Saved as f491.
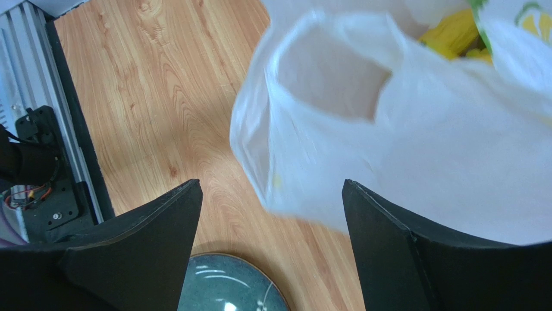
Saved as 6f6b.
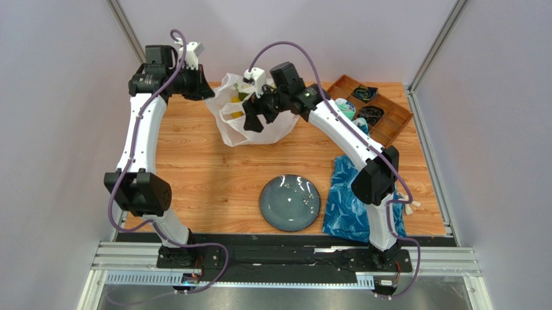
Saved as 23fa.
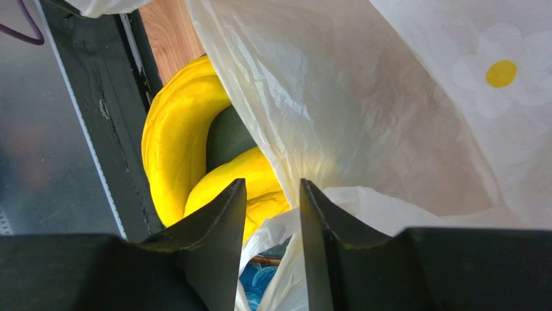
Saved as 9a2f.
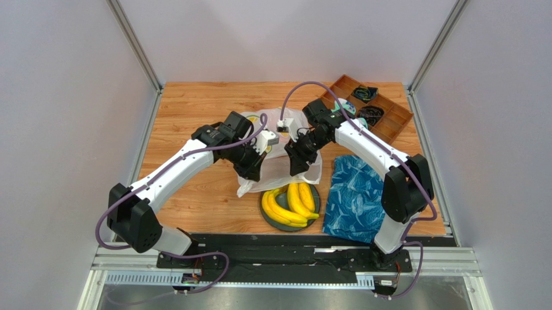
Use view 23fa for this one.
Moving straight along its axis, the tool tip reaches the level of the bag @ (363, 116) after 8 cm.
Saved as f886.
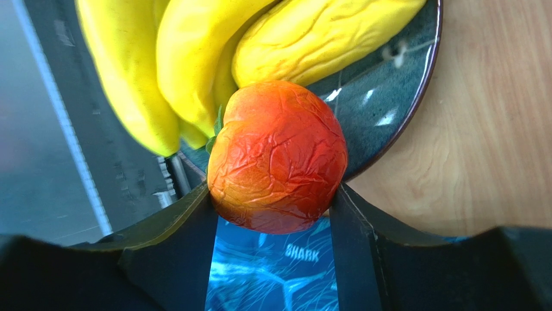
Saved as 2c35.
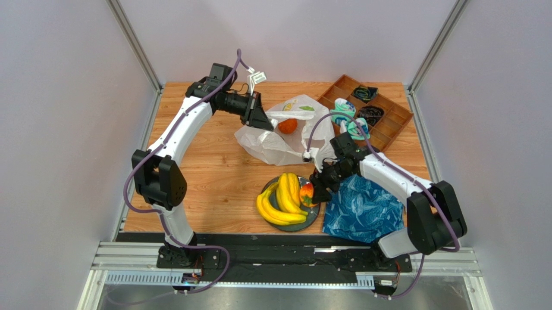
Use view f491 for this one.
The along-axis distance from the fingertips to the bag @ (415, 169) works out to 7 cm.
